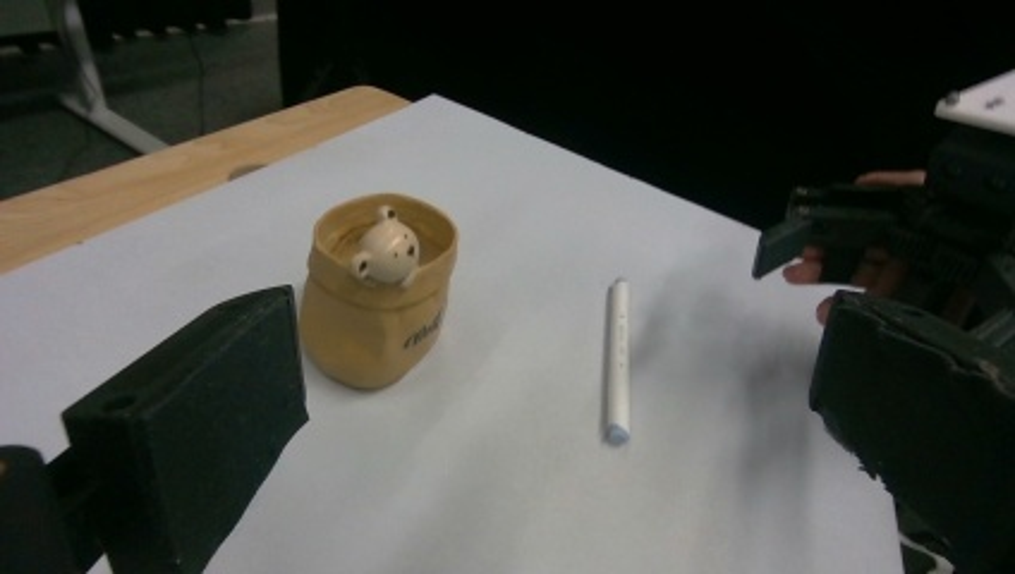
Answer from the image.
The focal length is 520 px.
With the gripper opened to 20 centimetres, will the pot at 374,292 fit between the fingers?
yes

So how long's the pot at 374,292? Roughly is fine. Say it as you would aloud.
eleven centimetres

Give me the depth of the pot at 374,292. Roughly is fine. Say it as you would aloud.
twenty-four centimetres

